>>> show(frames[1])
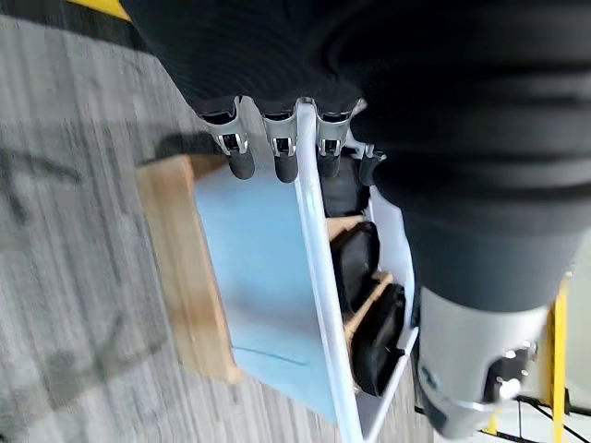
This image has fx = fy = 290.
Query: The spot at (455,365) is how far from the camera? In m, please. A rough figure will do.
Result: 0.07
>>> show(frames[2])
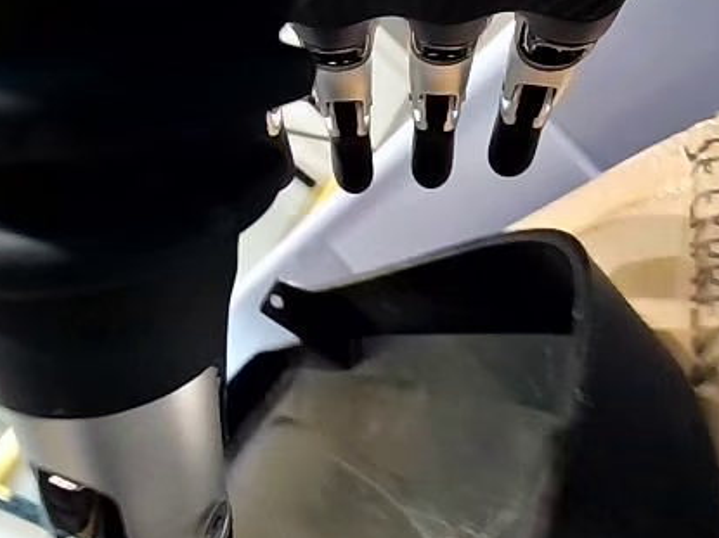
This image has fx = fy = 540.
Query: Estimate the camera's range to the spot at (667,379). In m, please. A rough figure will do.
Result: 0.11
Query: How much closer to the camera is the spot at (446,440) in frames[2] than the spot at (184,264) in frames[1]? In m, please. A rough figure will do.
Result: 0.36
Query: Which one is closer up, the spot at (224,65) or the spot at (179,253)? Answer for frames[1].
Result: spot at (224,65)
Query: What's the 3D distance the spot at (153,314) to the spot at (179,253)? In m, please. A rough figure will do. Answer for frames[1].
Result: 0.15
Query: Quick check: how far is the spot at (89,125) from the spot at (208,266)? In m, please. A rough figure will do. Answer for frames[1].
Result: 0.30
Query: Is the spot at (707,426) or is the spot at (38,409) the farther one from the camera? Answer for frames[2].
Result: spot at (707,426)
